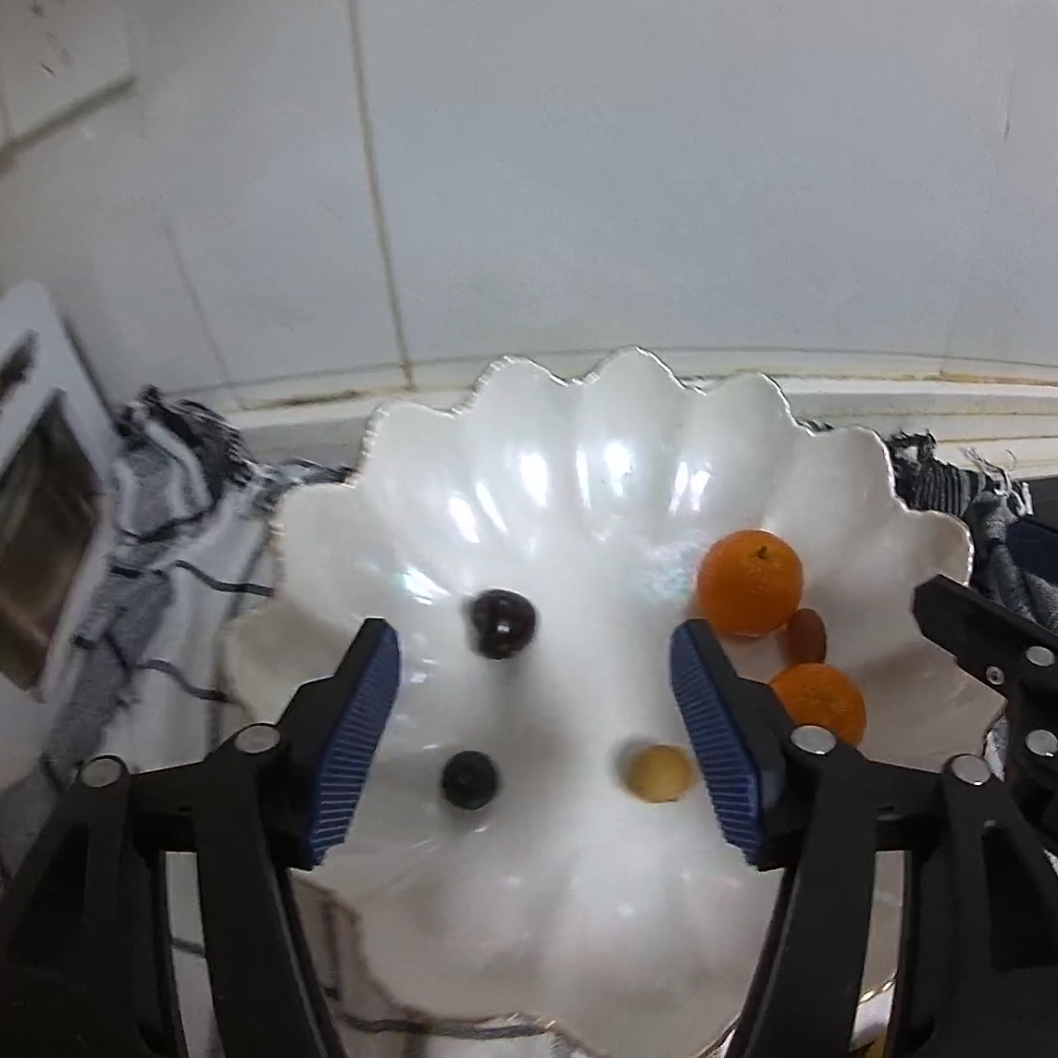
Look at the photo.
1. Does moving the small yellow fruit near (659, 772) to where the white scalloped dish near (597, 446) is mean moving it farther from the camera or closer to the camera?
Farther
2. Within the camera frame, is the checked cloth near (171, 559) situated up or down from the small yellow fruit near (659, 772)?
Up
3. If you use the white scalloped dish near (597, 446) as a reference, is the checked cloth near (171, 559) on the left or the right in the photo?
Left
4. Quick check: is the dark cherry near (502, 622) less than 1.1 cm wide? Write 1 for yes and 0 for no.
0
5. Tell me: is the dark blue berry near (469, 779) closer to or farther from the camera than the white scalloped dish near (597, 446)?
Closer
